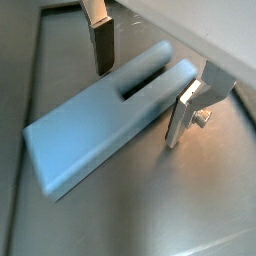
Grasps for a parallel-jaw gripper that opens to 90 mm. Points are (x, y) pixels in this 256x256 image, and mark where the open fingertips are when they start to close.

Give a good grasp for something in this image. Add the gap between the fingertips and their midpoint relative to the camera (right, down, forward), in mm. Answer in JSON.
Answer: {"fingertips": [[82, 86], [160, 143]], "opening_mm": 89, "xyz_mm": [-7, -12, 146]}

